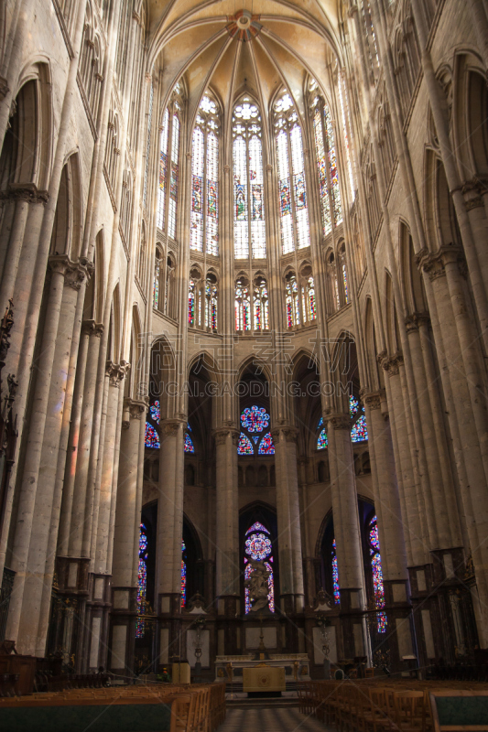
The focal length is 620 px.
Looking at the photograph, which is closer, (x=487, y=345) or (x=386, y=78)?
(x=487, y=345)

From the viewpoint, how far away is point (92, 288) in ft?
62.1

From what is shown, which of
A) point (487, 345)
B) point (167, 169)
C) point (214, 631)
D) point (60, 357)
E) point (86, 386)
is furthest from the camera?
point (167, 169)

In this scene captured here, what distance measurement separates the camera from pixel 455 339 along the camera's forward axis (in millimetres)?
14555

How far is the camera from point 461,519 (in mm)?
16484

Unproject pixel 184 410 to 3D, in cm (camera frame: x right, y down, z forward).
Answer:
(-261, 195, 2741)

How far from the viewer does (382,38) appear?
67.1ft

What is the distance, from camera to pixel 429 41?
16.0 meters

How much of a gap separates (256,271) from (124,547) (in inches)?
629

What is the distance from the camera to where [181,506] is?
25.7 metres

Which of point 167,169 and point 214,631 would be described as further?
point 167,169

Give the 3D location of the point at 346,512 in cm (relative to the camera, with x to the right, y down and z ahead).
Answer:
(423, 607, 2578)

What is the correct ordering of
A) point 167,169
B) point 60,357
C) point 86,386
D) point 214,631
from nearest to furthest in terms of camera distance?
point 60,357 → point 86,386 → point 214,631 → point 167,169

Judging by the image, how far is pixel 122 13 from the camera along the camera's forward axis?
2353cm

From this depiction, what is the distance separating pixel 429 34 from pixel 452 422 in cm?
995

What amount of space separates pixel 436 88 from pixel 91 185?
9326 mm

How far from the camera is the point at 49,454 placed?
44.0 feet

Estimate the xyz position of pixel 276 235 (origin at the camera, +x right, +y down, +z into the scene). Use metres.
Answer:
(1.72, -6.82, 32.66)

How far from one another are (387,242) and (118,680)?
1641 cm

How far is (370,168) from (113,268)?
10.9m

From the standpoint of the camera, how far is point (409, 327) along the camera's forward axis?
18.9m

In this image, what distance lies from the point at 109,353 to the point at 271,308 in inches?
465

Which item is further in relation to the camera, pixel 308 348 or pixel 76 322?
pixel 308 348
